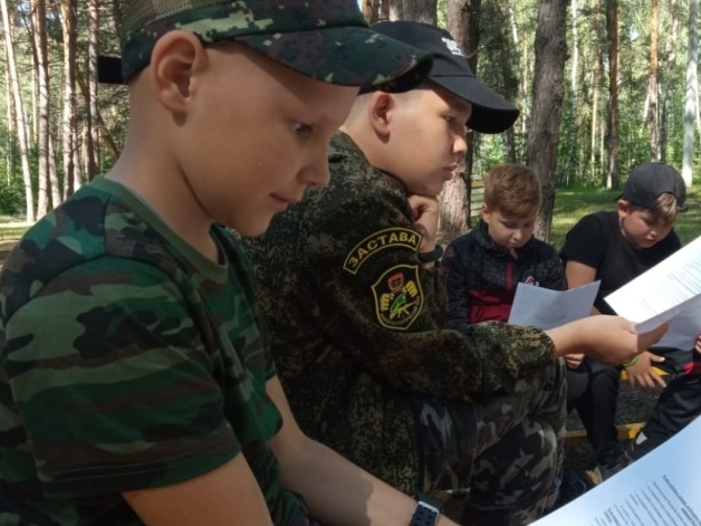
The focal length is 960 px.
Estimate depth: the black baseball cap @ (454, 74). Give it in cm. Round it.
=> 114 centimeters
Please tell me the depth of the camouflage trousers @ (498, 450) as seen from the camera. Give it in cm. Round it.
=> 115 centimeters
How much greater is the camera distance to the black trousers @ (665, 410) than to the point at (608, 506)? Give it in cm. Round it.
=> 73 centimeters
